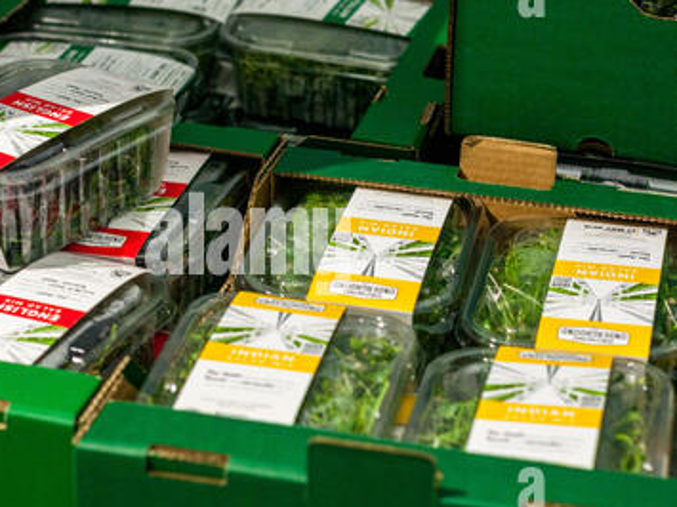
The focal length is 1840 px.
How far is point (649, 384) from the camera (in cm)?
95.2
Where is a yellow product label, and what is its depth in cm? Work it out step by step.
Position in the image: (603, 290)
Opposite edges: (578, 349), (630, 225)
Span in pixels = sqrt((630 - 578)**2 + (349 - 225)**2) = 134 px
Actual span ~ 7.5 cm
Depth = focal length * actual span / span in pixels = 1840 * 7.5 / 134 = 103.0 cm
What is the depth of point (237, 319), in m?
0.994
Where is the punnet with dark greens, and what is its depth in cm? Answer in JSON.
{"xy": [25, 157], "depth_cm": 103.3}
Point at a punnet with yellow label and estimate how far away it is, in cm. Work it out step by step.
Position in the image: (287, 363)
Opposite edges: (159, 357), (412, 370)
Span in pixels = sqrt((412 - 159)**2 + (370 - 357)**2) = 253 px
Actual span ~ 13.4 cm
Depth = focal length * actual span / span in pixels = 1840 * 13.4 / 253 = 97.5 cm
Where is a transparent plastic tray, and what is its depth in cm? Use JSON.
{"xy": [71, 351], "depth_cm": 98.5}
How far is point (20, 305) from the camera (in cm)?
100.4
